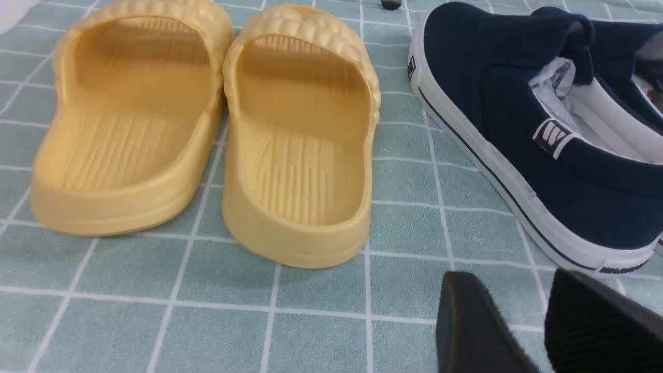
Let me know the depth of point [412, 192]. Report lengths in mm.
Approx. 341 millimeters.
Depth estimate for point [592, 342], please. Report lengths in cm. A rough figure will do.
Approx. 10 centimeters.
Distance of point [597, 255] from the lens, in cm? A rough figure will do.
Approx. 30 centimeters.
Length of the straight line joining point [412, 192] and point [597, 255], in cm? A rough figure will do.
Approx. 12 centimeters.
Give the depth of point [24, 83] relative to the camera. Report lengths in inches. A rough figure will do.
Approx. 14 inches.
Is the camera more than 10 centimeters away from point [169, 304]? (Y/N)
Y.
